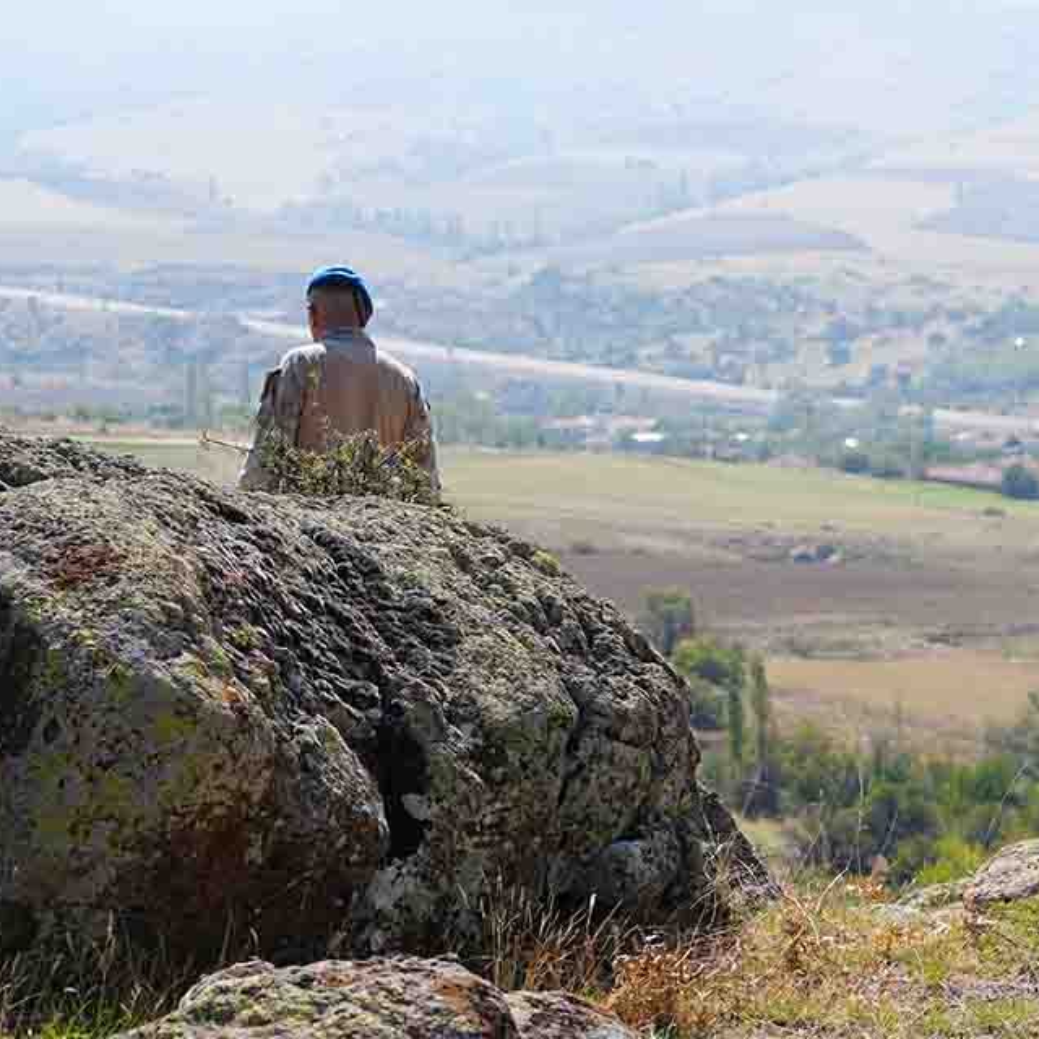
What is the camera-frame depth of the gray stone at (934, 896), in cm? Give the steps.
Edges: (902, 899), (966, 892)
Actual size across the line of sight ~ 25.8 cm
Size in pixels = sqrt((966 - 902)**2 + (899 - 892)**2) = 64 px
Focal length ~ 2500 px
Distance from the camera = focal length * actual size / size in pixels = 2500 * 25.8 / 64 = 1007.8 cm
